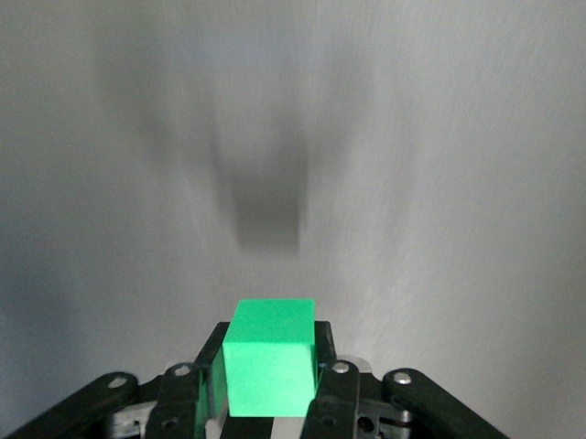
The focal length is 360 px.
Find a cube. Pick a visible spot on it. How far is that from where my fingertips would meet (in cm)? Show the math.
Where the fingertips would meet: pixel (273, 357), depth ≈ 16.4 cm
Cube: pixel (269, 340), depth ≈ 12.7 cm
Ahead = object depth − fingertip depth = 12.7 − 16.4 = -3.7 cm
Right of the fingertips ≈ 0.1 cm
Down from the fingertips ≈ -2.0 cm
Straight-line distance = √(ahead² + right² + down²) = √((-3.7)² + 0.1² + (-2.0)²) = 4.2 cm
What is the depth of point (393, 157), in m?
0.192
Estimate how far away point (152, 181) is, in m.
0.208
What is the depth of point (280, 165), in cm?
19.9
